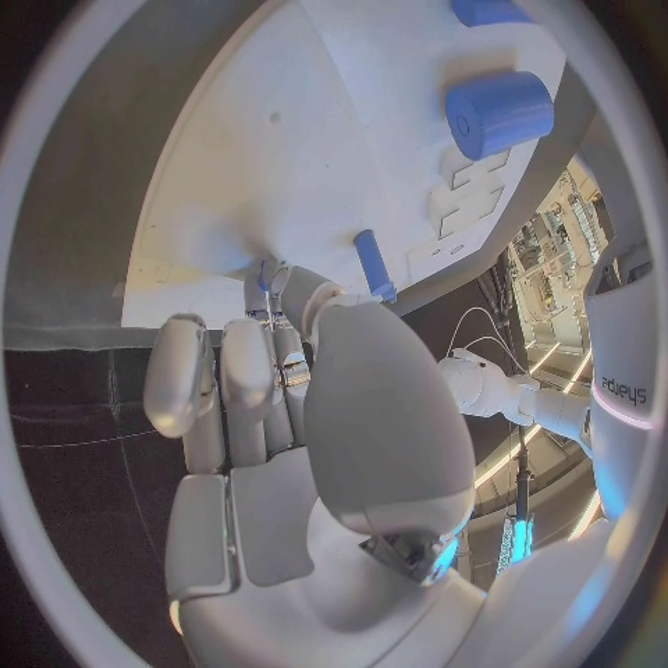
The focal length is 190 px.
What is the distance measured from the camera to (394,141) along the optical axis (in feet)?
0.264

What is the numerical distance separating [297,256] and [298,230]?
0.028 m

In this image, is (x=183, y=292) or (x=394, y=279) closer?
(x=183, y=292)

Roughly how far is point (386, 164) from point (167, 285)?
17.0 centimetres

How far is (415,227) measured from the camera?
0.164m

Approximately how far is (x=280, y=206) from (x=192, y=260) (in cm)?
6.3

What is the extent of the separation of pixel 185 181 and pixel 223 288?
3.93 inches

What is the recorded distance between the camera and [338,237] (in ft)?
0.476

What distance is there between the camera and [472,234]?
0.676 feet

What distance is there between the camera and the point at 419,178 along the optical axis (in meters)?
0.109

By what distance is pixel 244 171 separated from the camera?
6.9 centimetres

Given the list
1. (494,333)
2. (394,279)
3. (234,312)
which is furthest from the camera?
(494,333)

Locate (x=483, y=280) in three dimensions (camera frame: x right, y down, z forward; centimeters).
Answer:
(64.6, -17.6, 60.9)

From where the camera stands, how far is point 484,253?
33.8cm

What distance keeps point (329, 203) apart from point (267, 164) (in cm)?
4.9

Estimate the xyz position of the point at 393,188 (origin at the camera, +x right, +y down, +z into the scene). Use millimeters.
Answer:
(47, -82, 114)

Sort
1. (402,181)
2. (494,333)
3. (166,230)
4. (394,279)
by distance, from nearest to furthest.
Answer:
(166,230)
(402,181)
(394,279)
(494,333)

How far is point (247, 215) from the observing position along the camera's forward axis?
0.301ft

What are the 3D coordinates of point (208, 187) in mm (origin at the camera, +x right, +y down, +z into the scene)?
(-54, -53, 65)

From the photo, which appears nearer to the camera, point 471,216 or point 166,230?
point 166,230

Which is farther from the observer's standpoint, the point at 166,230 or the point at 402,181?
the point at 402,181

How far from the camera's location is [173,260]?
3.54 inches

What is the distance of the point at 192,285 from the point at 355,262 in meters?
0.157
